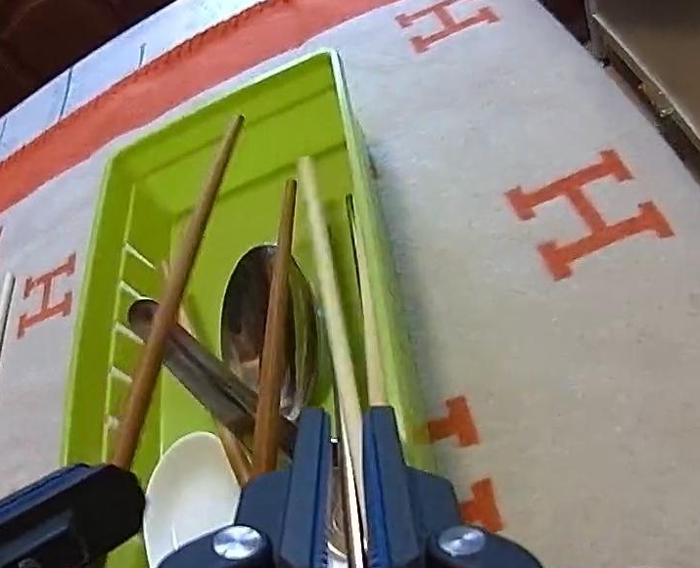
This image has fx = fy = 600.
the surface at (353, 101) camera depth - 0.283 metres
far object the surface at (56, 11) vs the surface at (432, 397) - The surface at (56, 11)
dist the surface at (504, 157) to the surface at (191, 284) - 0.144 metres
